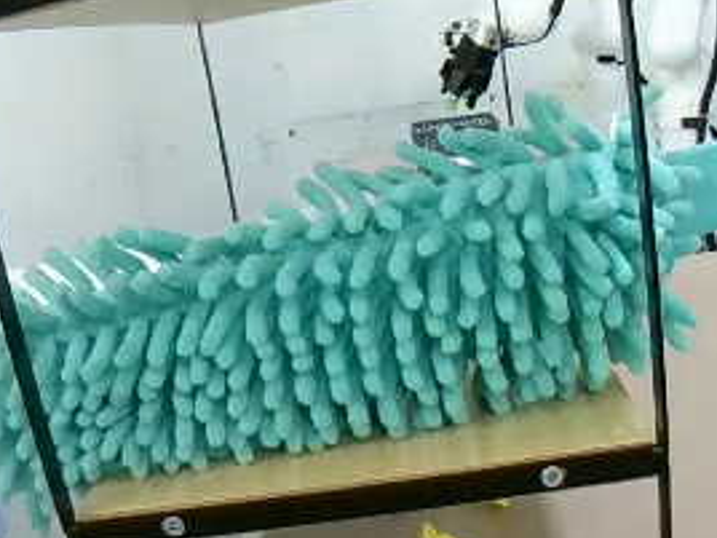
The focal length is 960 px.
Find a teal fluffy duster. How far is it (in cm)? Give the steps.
Location: (434, 285)
Opposite edges: (40, 388), (690, 208)
Span in the image = sqrt((690 - 40)^2 + (388 - 208)^2) = 674 px
Real span: about 22.3 cm
Depth = focal length * real span / span in the image = 960 * 22.3 / 674 = 31.8 cm
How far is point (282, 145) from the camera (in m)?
3.398
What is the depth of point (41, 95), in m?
2.558
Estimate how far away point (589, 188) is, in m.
0.282
